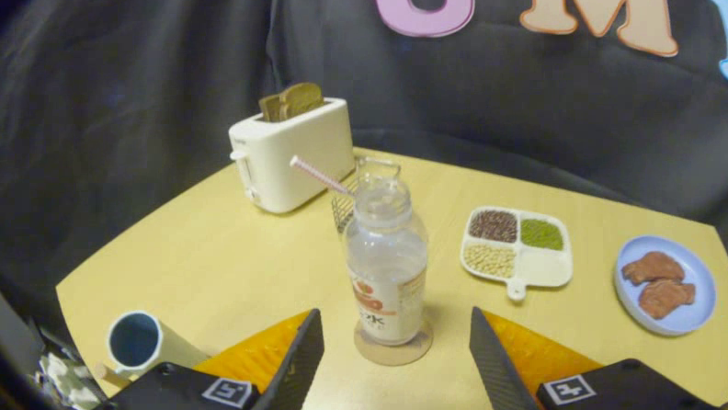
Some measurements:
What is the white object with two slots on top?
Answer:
It is a toaster.
Tell me: the round coaster located at (394, 353) or the point at (346, 87), which is nearer the camera? Return JSON.
Answer:
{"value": "round coaster located at (394, 353)"}
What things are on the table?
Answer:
There is a toaster with bread, a clear bottle on a round coaster, a striped straw, a small wire basket, a divided dish of beans or grains, a bluish plate with brown meat-like pieces, and a mug.
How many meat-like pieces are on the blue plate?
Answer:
There are two pieces on the blue plate.
